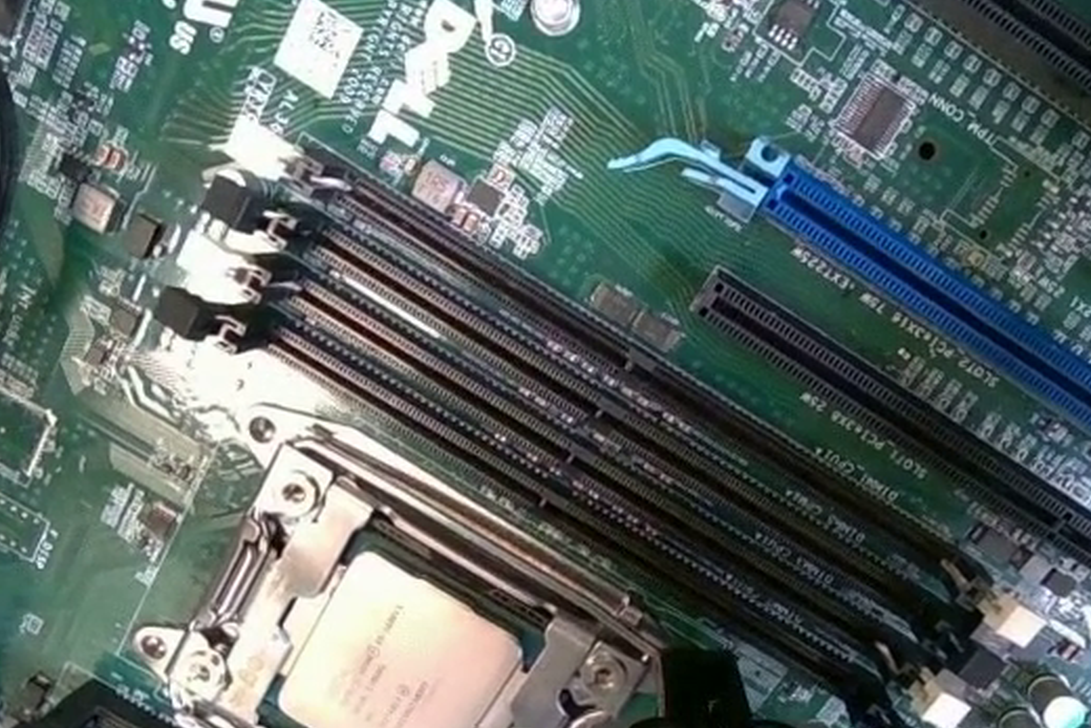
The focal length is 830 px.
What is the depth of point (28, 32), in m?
0.143
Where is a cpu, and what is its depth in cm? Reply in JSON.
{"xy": [399, 664], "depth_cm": 16.3}
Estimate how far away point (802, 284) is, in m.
0.146
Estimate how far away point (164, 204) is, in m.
0.149
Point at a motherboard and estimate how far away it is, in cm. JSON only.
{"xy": [590, 183], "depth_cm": 14.4}
